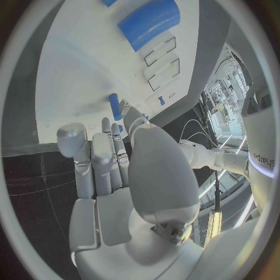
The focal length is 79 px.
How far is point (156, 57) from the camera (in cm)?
9.7
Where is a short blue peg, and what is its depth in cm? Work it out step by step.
Position in the image: (114, 107)
Edge pixels: (112, 94), (118, 120)
Apparent size = sqrt((118 - 112)^2 + (120 - 94)^2) = 27 px
Real size: about 4.4 cm
Depth = focal length * real size / apparent size = 79 * 4.4 / 27 = 12.9 cm
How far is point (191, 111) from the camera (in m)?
0.65
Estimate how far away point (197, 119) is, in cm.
63.9
